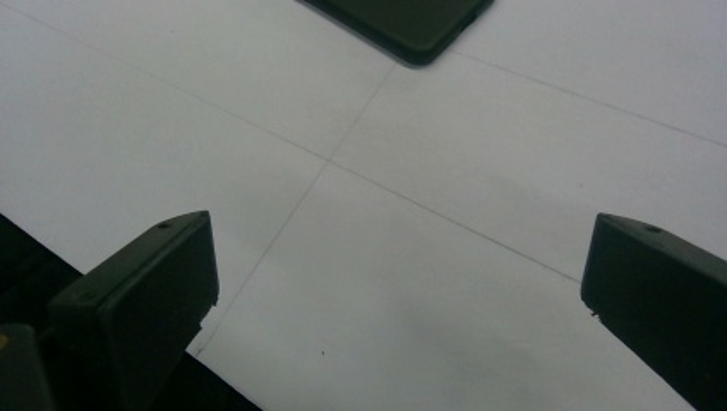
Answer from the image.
Input: Who's farther from the camera here, the surface at 45,146 or the surface at 611,196?
Output: The surface at 45,146
Input: Depth to the surface at 71,163, please. (in mm) A rough figure will do.
Output: 210 millimeters
Input: Quick one: depth of the surface at 208,69? (in mm) A rough figure will do.
Output: 226 millimeters
